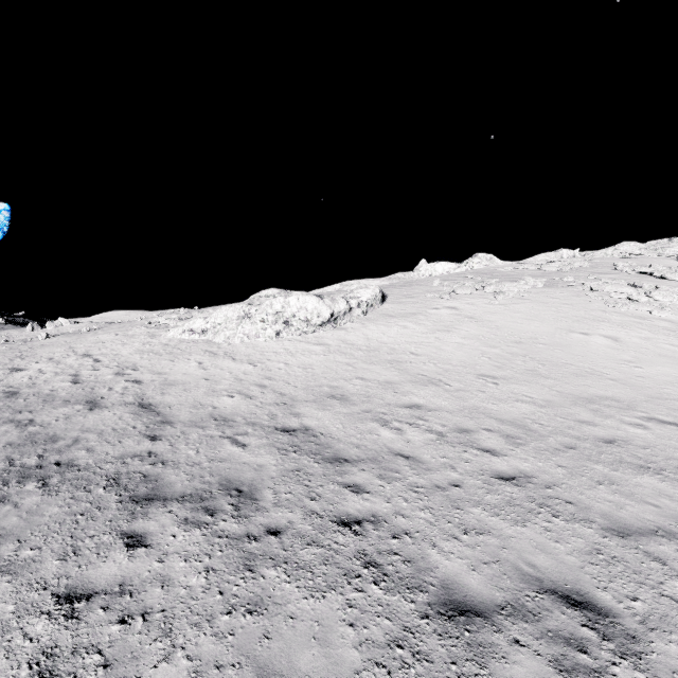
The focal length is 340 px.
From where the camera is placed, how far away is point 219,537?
5.78 metres

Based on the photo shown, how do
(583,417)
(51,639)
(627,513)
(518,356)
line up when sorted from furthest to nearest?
(518,356), (583,417), (627,513), (51,639)

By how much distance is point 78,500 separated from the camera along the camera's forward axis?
6645 millimetres

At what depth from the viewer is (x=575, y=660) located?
4160 millimetres

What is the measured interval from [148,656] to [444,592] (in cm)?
390

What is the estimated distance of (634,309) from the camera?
2123 cm

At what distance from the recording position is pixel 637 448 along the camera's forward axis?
30.7ft

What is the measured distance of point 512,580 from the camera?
5.26 metres

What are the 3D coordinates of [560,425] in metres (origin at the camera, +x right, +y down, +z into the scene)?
(6.90, 2.68, 10.54)

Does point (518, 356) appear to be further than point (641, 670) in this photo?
Yes

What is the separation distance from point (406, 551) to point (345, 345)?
13.6 meters

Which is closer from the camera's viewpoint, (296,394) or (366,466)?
(366,466)

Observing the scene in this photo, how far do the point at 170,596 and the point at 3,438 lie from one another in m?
8.41

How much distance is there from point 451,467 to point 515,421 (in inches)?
149

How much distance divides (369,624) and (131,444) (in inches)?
297

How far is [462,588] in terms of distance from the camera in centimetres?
507

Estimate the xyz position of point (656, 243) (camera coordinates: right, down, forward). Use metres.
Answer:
(54.40, -16.44, 58.12)

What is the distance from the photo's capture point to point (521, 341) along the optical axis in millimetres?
17891

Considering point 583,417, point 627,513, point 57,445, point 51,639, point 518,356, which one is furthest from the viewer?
point 518,356

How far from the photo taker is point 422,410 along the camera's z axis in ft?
37.7

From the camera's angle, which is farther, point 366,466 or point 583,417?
point 583,417

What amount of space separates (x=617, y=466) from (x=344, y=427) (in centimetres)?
707

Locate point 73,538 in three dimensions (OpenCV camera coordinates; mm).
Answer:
(-4406, 3316, 5629)
